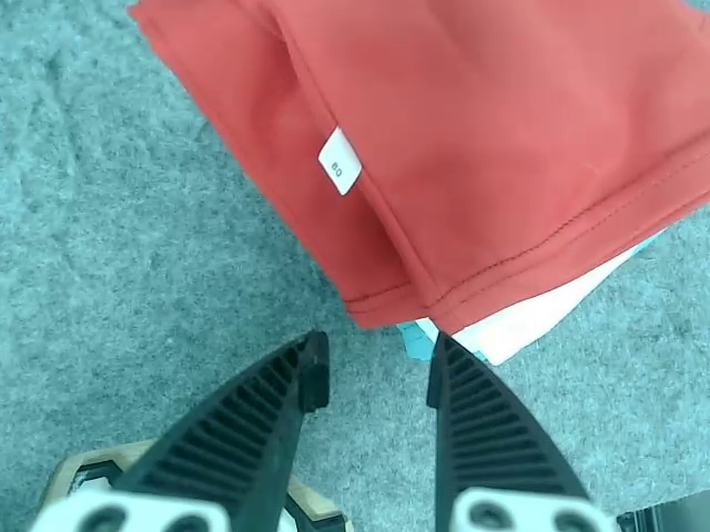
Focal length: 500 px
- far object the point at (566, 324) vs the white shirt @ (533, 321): the point at (566, 324)
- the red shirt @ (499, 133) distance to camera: 158 millimeters
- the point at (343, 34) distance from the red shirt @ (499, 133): 56 millimeters
